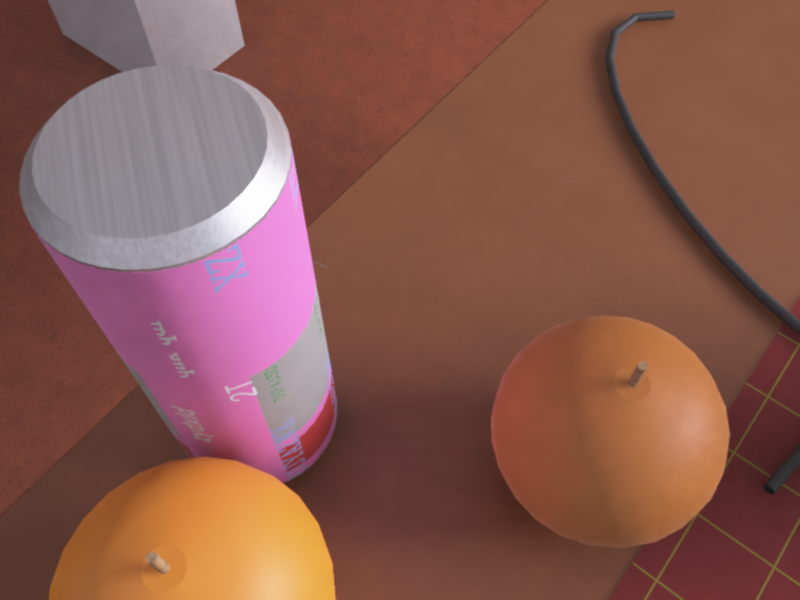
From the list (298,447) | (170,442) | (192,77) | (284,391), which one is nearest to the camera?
(192,77)

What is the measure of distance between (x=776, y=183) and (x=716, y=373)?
0.098 meters

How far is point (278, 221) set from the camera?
150mm

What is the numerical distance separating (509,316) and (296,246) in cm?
13.5

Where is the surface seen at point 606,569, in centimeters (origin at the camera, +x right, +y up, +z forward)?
(6.4, -8.3, 23.5)

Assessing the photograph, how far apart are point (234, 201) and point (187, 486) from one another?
0.268 feet

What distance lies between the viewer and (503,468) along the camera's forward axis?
22.0 centimetres

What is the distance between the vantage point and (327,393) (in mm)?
231

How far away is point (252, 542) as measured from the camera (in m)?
0.179

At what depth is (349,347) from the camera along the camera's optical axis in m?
0.276

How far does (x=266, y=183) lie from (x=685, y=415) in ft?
0.406

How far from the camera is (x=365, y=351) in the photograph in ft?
0.903

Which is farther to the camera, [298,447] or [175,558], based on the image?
[298,447]

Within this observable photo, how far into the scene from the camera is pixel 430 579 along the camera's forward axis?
234 mm

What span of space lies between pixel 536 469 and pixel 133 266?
0.392ft

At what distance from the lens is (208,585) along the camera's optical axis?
0.171m

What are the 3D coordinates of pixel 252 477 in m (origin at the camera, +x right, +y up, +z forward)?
(-0.038, -0.046, 0.196)

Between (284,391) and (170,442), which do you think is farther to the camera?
(170,442)

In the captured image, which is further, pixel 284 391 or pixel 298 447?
pixel 298 447

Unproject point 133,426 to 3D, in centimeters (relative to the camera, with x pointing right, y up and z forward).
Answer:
(-9.1, -4.3, 26.0)

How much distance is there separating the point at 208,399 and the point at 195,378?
0.46 inches

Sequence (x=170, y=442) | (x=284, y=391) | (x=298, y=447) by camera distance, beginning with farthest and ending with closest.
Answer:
(x=170, y=442) → (x=298, y=447) → (x=284, y=391)

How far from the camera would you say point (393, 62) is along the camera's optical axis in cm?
170.9
